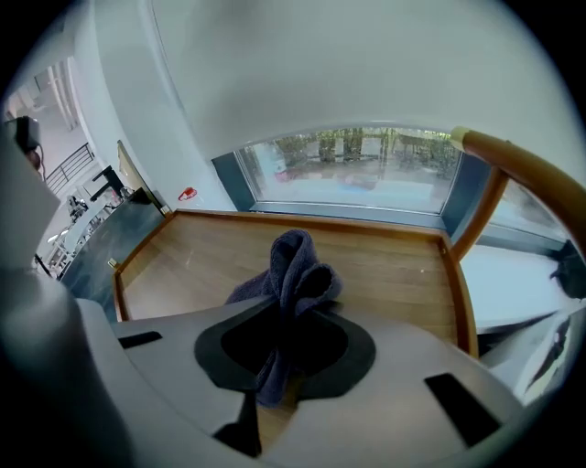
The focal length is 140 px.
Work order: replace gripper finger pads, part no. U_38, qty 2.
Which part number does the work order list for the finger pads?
U_38
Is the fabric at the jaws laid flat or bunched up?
bunched up
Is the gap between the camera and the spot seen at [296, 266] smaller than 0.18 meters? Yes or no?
yes
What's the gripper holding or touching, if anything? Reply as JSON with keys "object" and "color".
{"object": "cloth", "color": "dark blue-grey"}
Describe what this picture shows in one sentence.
A wrist-camera view of a gripper with a bunched dark cloth between its jaws above a wood-rimmed tabletop, with a white wall and a low window behind.
